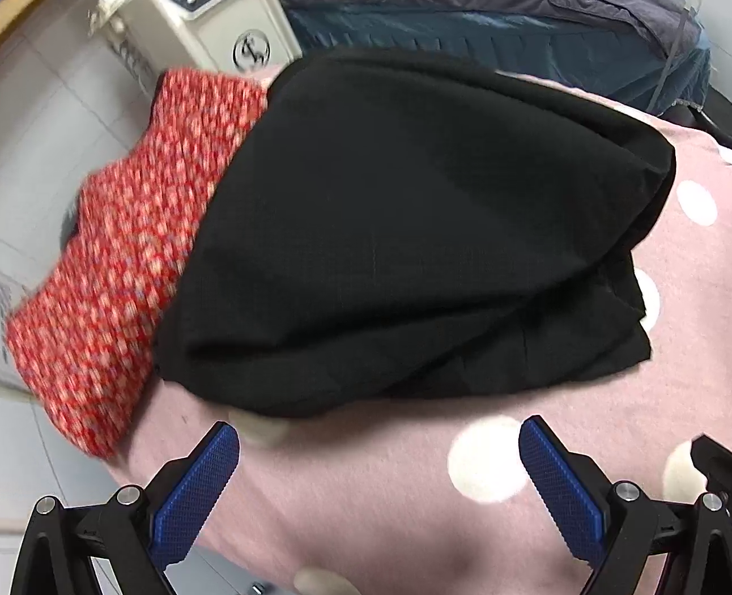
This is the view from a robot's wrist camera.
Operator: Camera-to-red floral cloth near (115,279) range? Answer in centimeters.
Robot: It's 29.0 cm away.
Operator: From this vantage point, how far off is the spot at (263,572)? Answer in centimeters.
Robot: The camera is 24.8 cm from the spot at (263,572).
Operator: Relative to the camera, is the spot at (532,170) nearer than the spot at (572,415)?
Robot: Yes
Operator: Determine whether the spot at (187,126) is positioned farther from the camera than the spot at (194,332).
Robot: Yes
